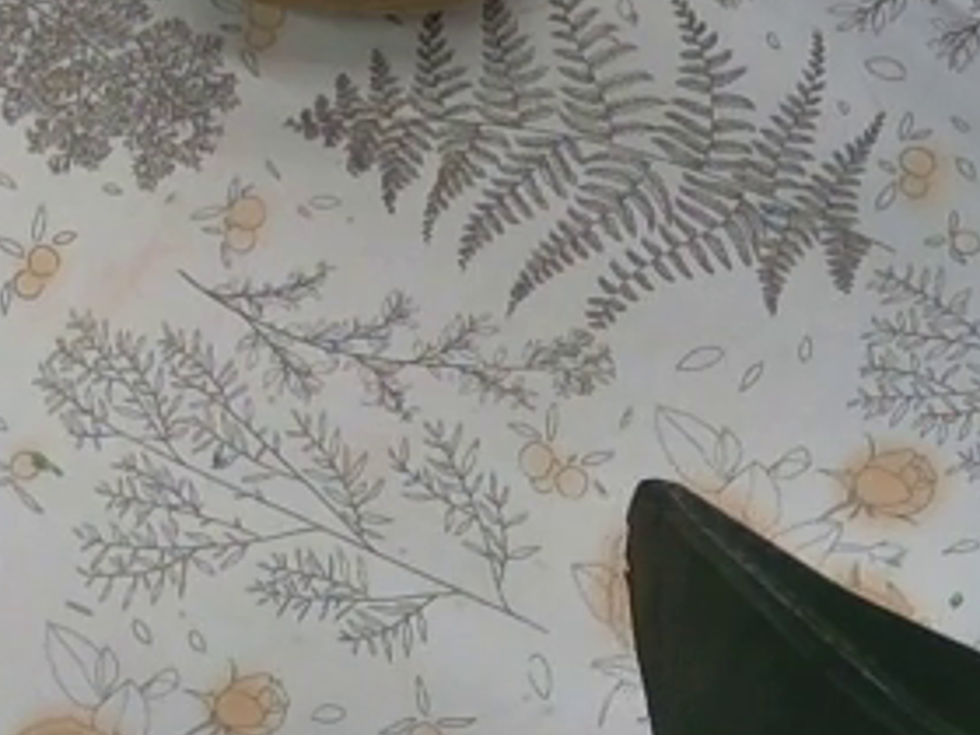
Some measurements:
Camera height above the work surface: 0.361 m
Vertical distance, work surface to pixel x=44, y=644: 0.000 m
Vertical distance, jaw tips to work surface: 0.214 m
